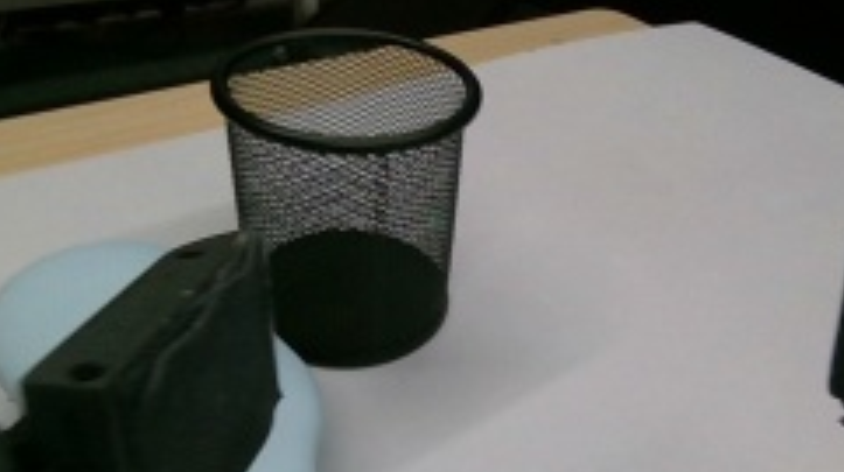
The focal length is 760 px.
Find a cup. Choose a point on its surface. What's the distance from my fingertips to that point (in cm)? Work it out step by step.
Where the fingertips would meet: pixel (575, 290), depth: about 11.2 cm
Cup: pixel (351, 103), depth: about 29.8 cm
Ahead = object depth - fingertip depth = 29.8 - 11.2 = 18.6 cm
Right of the fingertips: about -7.1 cm
Down from the fingertips: about -7.0 cm
Straight-line distance = sqrt(ahead^2 + right^2 + down^2) = sqrt(18.6^2 + (-7.1)^2 + (-7.0)^2) = 21.1 cm
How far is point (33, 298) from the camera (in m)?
0.232
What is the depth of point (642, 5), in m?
0.892
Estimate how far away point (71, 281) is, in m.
0.237
